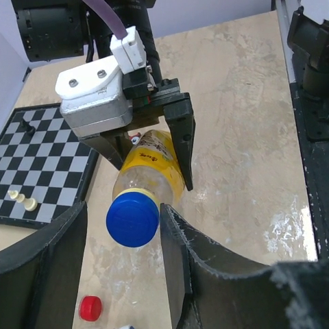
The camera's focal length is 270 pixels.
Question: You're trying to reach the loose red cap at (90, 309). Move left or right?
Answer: left

